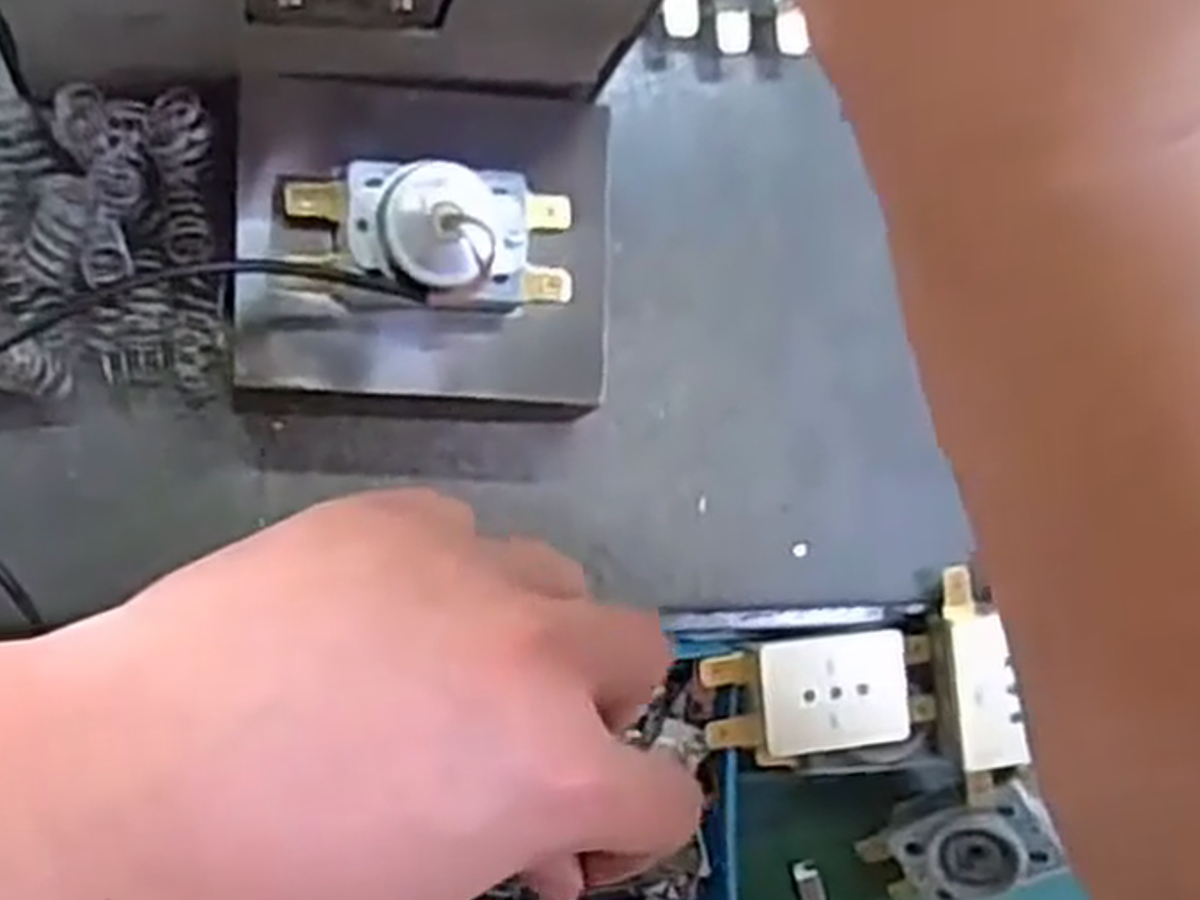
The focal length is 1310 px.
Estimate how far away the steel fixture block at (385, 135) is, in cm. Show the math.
Opposite edges: (235, 250), (606, 250)
True size ≈ 8.2 cm
Apparent size = 606 - 235 = 371 px
Depth = focal length * true size / apparent size = 1310 * 8.2 / 371 = 29.0 cm
